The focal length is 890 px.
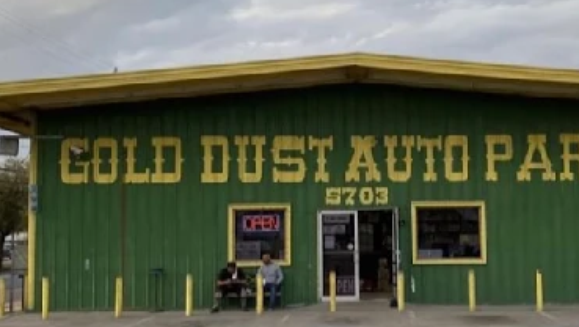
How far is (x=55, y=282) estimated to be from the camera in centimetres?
2107

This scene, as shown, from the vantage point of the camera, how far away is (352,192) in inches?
809

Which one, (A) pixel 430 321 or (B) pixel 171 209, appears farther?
(B) pixel 171 209

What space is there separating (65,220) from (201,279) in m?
3.43

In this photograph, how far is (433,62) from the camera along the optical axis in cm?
1863

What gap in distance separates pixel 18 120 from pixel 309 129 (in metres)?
7.53

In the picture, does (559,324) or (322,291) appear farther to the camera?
(322,291)

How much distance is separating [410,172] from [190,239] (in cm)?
528

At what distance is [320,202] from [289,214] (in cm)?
77

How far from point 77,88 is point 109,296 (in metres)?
4.81

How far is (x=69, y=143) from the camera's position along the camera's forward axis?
21220 millimetres

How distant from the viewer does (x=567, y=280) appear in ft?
65.2

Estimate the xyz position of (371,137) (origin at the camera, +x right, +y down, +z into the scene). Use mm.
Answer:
(1889, -600, 20604)

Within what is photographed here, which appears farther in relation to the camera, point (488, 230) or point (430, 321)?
point (488, 230)

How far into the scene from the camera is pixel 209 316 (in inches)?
740

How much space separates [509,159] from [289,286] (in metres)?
5.85

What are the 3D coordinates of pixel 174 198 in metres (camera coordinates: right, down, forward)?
(-2.62, 0.82, 20.90)

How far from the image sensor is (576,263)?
19888 mm

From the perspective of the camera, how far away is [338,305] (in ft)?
65.4

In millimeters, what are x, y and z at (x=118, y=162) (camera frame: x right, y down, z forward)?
(-3923, -13, 21103)

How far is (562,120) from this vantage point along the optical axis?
66.7 feet
